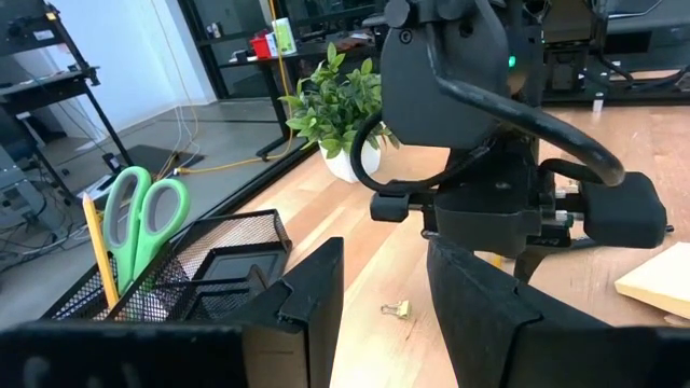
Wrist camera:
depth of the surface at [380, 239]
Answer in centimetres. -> approx. 38.8 centimetres
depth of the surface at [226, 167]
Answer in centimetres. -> approx. 310.2 centimetres
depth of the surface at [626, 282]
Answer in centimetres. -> approx. 26.3 centimetres
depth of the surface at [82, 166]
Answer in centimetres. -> approx. 367.2 centimetres
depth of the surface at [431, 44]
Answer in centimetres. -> approx. 15.7 centimetres
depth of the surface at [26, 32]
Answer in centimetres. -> approx. 241.2 centimetres
